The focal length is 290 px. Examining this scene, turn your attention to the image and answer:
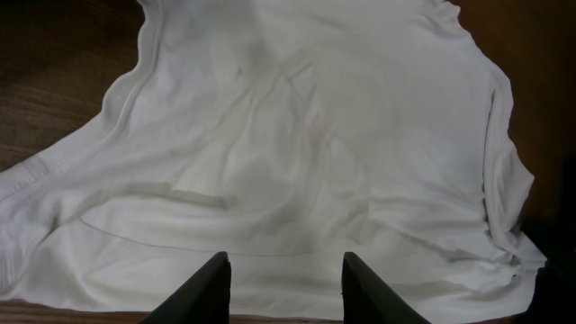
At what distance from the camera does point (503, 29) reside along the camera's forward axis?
405 mm

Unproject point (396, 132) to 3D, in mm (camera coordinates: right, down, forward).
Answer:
(118, -33, 319)

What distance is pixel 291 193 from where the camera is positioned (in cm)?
26.1

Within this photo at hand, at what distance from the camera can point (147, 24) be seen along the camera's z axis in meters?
0.194

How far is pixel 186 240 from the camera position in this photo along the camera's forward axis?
0.726 feet

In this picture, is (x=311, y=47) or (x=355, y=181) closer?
(x=311, y=47)

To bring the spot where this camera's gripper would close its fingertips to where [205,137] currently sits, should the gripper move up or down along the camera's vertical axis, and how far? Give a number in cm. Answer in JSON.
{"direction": "up", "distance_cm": 5.3}

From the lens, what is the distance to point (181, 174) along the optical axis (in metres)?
0.215

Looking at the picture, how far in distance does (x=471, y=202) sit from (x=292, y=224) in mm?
286

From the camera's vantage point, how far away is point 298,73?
25.4cm

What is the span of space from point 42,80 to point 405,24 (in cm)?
32.0

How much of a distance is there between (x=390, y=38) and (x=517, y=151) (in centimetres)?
32.1

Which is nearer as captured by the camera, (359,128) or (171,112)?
(171,112)

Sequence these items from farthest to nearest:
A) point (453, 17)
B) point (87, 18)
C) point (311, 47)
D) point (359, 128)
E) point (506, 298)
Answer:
point (506, 298) > point (453, 17) > point (359, 128) > point (311, 47) > point (87, 18)

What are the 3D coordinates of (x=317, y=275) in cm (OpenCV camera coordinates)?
(2.8, 11.1, 28.5)

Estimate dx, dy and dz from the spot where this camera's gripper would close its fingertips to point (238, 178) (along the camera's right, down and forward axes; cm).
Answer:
(-3.9, -2.1, 14.1)

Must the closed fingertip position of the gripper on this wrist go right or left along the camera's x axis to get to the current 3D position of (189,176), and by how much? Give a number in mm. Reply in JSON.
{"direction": "left", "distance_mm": 73}

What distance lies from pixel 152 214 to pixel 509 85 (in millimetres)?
499

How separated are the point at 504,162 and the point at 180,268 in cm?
47.1

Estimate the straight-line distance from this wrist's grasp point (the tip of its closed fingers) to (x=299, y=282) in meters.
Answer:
0.198

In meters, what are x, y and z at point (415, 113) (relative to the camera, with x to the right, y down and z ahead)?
(0.144, -0.056, 0.331)

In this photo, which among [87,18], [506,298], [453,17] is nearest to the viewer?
[87,18]

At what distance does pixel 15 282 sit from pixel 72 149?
3.36 inches

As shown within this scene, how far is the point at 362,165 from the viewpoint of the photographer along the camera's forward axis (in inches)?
11.78

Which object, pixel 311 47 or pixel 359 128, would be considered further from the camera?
pixel 359 128

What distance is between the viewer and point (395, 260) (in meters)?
0.339

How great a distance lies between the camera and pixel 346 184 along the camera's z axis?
29.2cm
